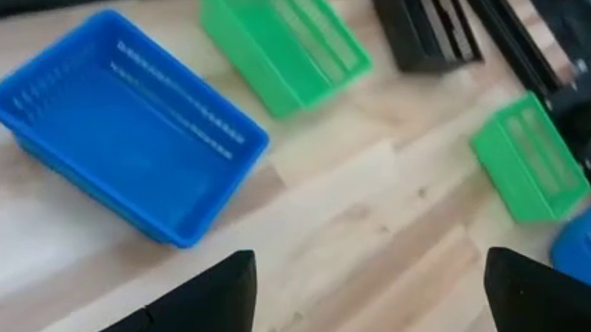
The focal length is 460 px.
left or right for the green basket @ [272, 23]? Should be left.
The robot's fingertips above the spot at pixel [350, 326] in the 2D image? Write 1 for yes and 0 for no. 1.
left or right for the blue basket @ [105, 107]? Should be left.
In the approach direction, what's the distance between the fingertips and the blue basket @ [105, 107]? Roughly 27.4 centimeters ahead of the tips.
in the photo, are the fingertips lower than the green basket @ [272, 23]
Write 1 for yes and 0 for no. 1.
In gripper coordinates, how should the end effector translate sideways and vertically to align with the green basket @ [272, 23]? Go 7.3 centimeters left and 5.6 centimeters up.
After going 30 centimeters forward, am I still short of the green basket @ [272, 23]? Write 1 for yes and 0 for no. 1
